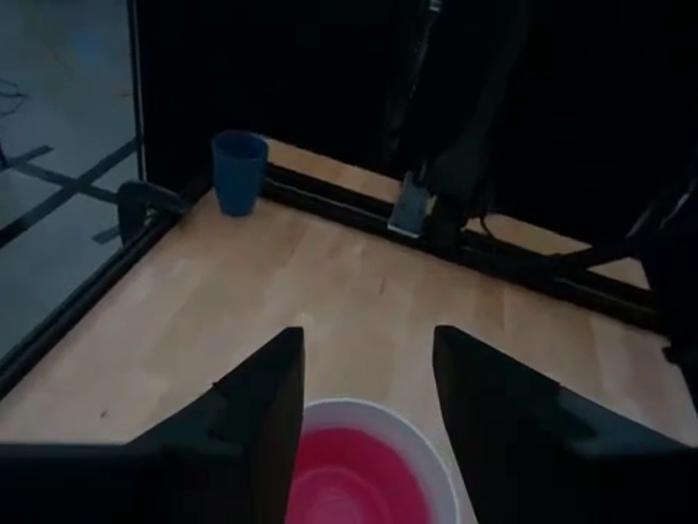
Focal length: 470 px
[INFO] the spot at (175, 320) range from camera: 52 centimeters
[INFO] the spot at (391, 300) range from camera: 63 centimeters
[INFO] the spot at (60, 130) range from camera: 209 centimeters
